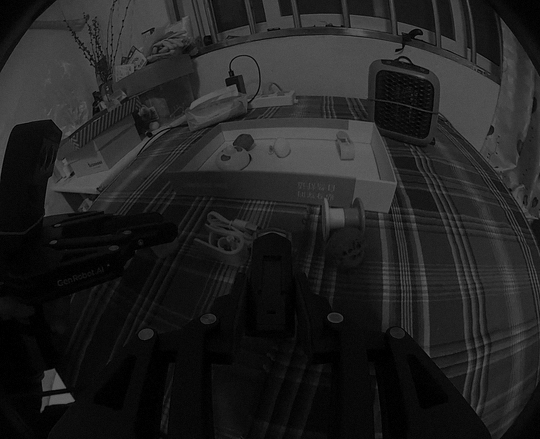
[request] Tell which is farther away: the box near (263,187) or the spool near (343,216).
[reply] the box
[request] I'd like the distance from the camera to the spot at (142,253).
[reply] Depth: 7.4 inches.
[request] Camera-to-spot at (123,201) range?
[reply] Roughly 10.5 inches.
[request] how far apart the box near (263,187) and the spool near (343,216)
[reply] Straight line: 3.2 inches.
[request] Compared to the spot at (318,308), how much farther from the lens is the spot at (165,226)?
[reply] Something like 2.8 inches.
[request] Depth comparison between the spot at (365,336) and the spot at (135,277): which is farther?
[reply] The spot at (135,277) sits farther back.
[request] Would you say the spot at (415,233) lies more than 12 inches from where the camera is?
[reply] No
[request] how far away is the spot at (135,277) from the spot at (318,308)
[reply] I get 6.8 inches.
